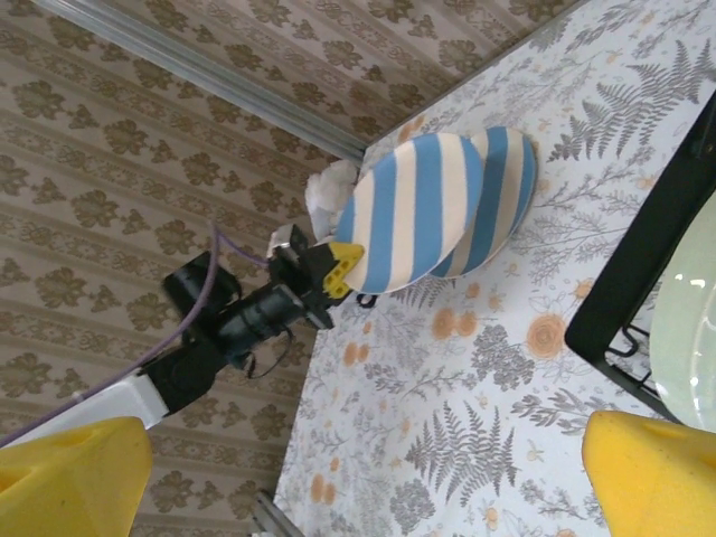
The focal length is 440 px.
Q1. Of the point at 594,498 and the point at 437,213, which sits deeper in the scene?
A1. The point at 437,213

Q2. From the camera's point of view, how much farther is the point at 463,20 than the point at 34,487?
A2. 548 millimetres

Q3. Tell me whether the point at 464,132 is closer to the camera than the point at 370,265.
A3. No

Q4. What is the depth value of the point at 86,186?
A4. 733 millimetres

